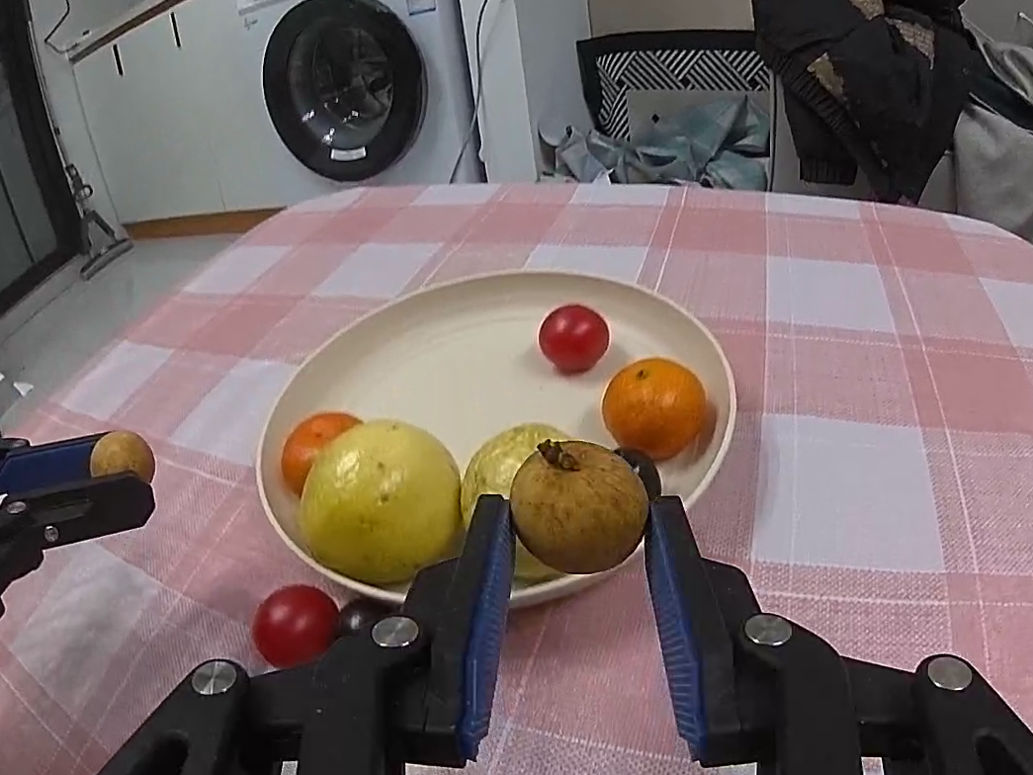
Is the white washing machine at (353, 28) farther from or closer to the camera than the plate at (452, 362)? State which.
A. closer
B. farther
B. farther
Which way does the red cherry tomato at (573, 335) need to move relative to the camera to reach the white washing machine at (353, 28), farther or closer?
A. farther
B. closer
A. farther
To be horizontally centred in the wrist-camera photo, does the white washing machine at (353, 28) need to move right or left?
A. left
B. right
B. right
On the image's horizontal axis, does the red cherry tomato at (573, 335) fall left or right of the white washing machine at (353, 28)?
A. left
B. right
B. right
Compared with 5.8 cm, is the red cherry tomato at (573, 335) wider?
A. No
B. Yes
A. No
